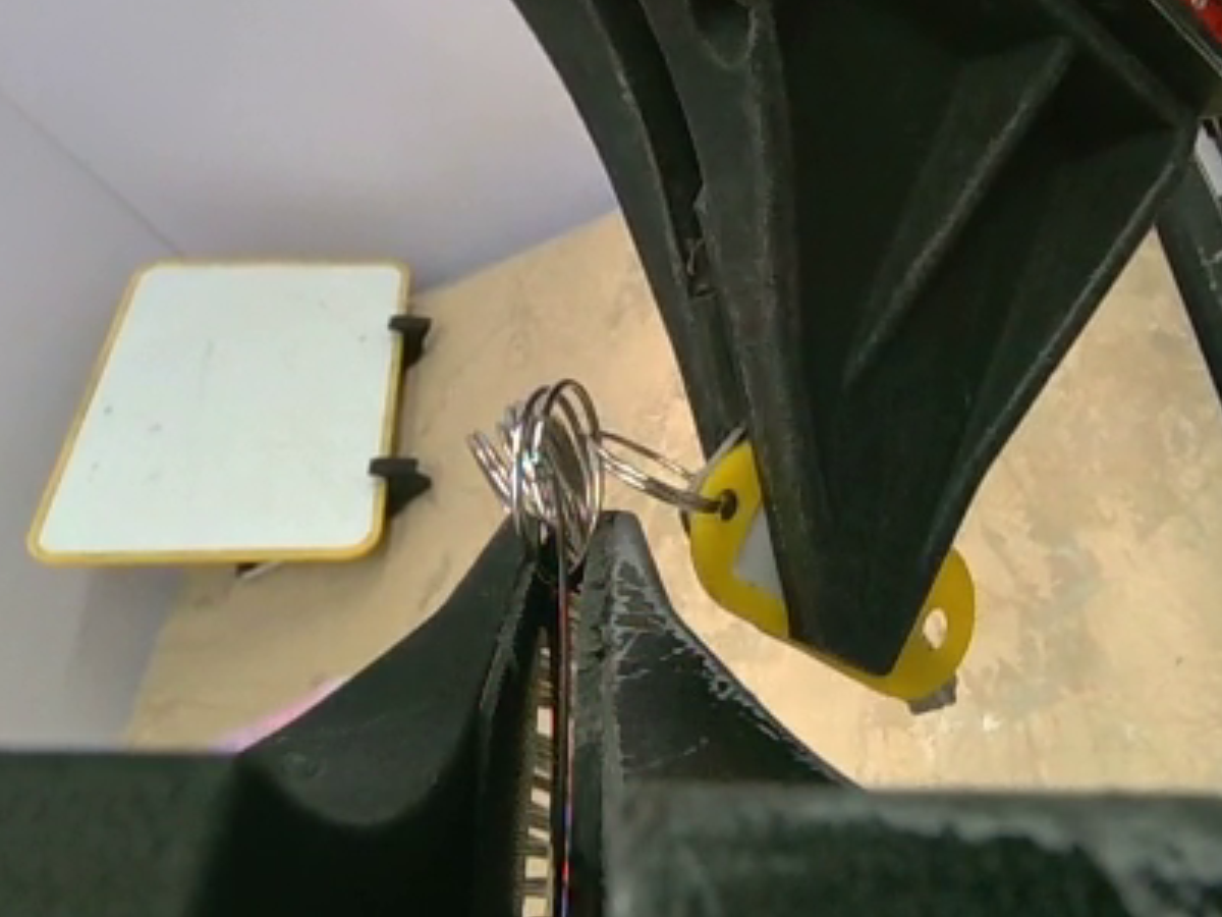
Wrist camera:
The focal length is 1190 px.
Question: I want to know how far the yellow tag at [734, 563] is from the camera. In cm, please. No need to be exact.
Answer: Approximately 15 cm

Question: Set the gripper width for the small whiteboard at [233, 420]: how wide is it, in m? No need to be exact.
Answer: Approximately 0.21 m

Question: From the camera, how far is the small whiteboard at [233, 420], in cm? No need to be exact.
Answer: Approximately 80 cm

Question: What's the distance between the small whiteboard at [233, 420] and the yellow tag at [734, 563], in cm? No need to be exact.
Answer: Approximately 71 cm

